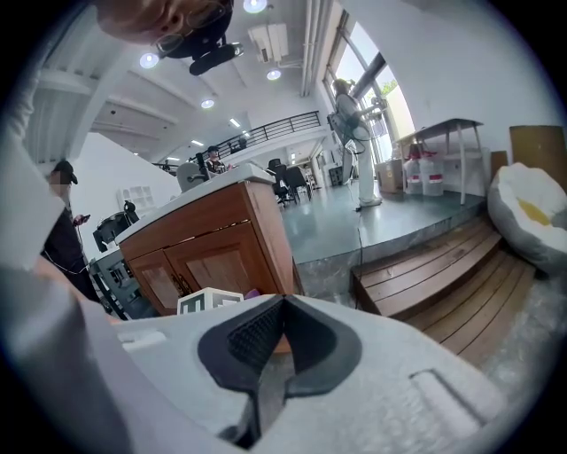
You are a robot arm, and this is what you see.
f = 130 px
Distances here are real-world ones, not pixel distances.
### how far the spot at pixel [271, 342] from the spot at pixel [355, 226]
1.086m.

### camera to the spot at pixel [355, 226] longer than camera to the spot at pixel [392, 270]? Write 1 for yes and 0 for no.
1

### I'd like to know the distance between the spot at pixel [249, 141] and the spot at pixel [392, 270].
6.890m.

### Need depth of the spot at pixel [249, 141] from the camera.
5.509m.

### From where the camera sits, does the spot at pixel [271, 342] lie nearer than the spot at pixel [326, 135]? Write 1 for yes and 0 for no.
1

